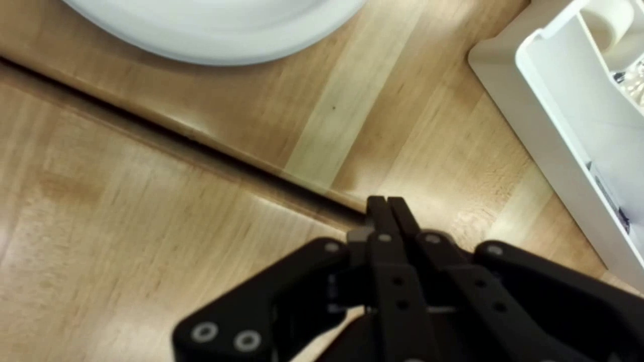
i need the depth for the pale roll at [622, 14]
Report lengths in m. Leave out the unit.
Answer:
0.156
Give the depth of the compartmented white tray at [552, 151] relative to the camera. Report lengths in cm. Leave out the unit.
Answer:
18.7
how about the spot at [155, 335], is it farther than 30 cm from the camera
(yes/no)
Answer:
no
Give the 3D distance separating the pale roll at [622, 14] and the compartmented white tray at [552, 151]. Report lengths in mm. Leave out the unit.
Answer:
64
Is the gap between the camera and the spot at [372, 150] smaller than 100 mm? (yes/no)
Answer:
no
